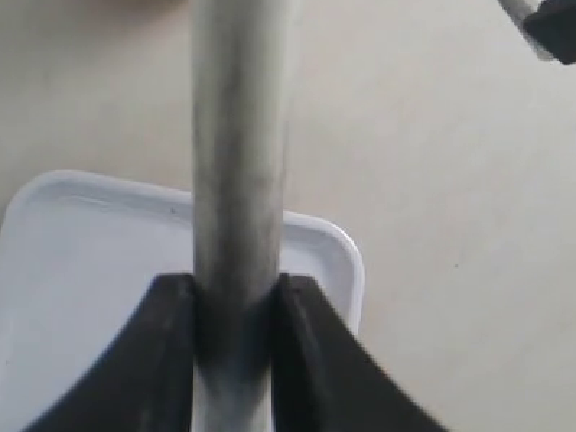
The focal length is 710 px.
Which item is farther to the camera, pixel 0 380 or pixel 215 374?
pixel 0 380

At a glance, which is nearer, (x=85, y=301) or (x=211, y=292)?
(x=211, y=292)

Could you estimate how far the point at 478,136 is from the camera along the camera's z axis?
430mm

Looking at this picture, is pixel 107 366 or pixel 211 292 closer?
pixel 107 366

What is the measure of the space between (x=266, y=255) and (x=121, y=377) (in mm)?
30

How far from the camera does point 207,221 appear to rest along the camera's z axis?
0.102m

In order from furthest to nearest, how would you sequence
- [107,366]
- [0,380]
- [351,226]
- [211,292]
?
1. [351,226]
2. [0,380]
3. [211,292]
4. [107,366]

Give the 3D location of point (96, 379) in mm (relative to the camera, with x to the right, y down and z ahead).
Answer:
(-22, 19, 84)

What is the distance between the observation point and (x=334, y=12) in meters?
0.424

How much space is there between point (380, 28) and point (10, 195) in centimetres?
23.7

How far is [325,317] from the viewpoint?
4.04 inches

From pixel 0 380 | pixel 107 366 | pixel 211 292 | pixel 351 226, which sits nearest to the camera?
pixel 107 366

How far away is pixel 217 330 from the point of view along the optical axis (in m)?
0.110

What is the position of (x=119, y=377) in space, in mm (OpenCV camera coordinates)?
(-20, 19, 84)

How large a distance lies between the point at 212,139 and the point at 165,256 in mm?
309

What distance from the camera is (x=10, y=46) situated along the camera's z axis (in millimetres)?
392

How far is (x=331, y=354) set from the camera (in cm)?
9.2

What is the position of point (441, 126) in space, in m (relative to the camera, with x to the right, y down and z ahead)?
(0.091, -0.053, 0.427)

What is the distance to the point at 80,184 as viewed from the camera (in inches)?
15.08

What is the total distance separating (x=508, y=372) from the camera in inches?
16.58

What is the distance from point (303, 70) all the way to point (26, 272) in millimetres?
195

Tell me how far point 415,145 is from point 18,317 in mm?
243

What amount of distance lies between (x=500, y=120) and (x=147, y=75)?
0.211 m
